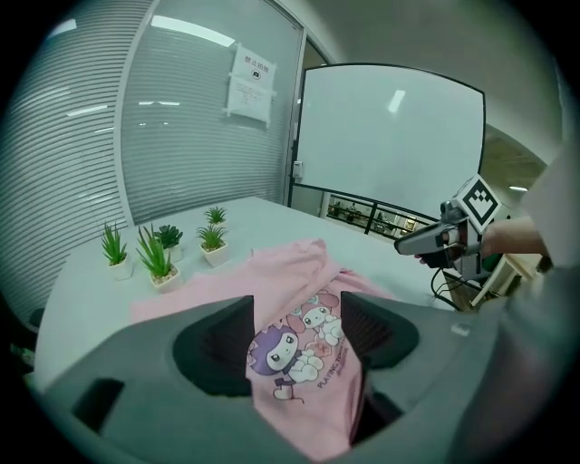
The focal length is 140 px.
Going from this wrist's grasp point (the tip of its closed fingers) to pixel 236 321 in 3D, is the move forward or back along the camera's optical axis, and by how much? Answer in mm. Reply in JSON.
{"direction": "back", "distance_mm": 46}

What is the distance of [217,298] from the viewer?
0.671 ft

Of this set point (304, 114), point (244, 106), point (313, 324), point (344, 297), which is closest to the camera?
point (344, 297)

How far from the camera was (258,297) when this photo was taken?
0.215 meters

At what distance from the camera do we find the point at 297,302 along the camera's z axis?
0.725 ft

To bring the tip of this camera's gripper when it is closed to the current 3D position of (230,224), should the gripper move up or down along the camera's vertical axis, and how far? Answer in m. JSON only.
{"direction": "up", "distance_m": 0.072}

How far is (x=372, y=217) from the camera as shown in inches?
71.29

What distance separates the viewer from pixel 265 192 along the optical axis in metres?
1.040

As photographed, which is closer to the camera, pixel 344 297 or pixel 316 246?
pixel 344 297

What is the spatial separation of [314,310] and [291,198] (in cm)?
94.4

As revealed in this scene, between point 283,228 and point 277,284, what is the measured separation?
0.852 ft

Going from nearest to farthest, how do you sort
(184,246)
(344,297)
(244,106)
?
(344,297) < (184,246) < (244,106)

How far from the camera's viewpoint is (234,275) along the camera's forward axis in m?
0.263

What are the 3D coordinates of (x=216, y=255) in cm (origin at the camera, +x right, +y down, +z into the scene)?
(-16.9, 5.6, 27.0)

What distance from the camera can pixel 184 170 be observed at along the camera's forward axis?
0.536m

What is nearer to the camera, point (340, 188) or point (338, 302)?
point (338, 302)

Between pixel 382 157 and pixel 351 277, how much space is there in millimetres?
746

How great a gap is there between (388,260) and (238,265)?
419 mm

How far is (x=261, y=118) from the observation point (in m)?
0.735

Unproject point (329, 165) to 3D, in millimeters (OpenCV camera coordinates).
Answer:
(229, -418, 831)

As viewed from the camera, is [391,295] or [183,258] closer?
[391,295]

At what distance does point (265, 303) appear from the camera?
0.201 m

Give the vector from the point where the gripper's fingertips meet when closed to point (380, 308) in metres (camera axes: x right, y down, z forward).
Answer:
(0.033, -0.015, -0.056)

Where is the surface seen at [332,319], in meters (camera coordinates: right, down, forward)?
(0.063, 0.150, 0.198)

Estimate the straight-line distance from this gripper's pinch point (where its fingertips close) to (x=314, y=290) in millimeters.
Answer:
156

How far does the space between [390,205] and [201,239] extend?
942mm

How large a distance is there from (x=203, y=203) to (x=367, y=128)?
3.390 ft
